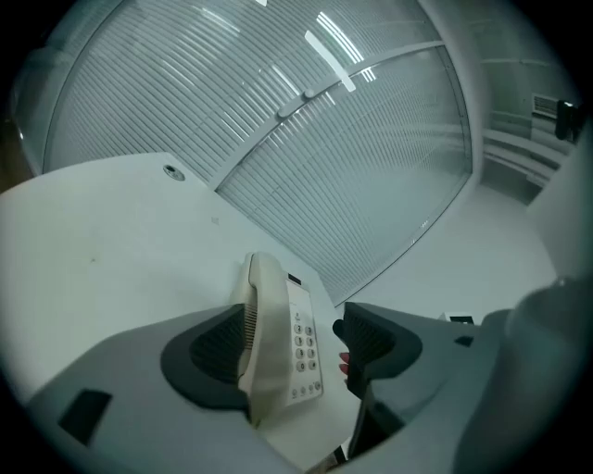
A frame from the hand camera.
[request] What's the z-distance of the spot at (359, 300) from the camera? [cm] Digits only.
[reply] 94.0
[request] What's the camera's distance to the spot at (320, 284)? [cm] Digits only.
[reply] 64.2
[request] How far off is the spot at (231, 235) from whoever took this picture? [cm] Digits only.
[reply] 34.3
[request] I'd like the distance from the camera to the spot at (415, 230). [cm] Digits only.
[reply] 81.3
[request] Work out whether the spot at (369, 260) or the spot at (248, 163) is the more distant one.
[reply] spot at (369, 260)
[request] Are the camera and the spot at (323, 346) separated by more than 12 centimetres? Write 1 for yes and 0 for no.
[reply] 1
